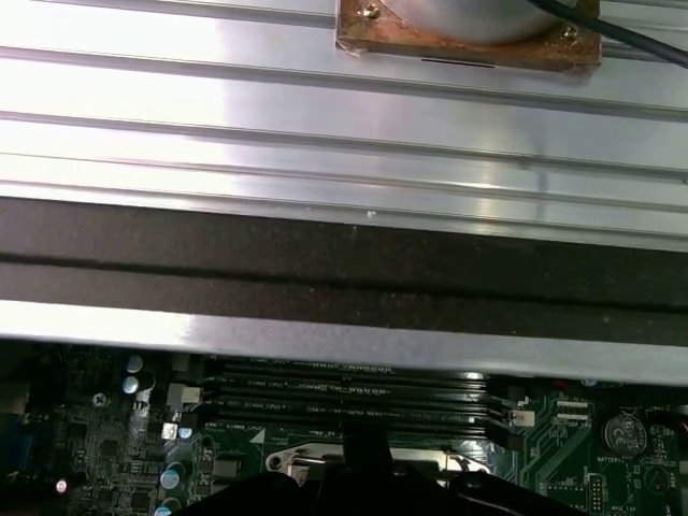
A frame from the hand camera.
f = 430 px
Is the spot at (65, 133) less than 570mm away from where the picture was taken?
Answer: Yes.
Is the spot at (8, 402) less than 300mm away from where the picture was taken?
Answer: Yes.
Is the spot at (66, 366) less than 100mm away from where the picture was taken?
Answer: No.
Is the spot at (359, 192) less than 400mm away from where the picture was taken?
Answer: Yes.
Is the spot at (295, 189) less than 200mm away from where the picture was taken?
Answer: No.
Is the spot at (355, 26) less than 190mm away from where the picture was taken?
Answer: No.
